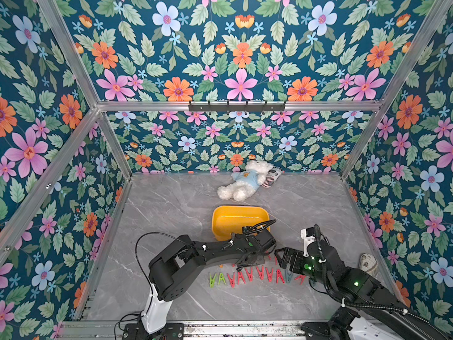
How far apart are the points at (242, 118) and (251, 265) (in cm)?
63.0
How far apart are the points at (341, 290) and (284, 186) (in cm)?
69.0
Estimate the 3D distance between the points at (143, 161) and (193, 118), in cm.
39.0
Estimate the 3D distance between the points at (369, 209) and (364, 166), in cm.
21.1
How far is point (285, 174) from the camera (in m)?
1.243
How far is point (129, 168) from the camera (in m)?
1.239
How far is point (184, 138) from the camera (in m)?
1.094
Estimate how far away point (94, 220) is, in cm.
98.1
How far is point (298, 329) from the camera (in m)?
0.764
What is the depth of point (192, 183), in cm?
119.0
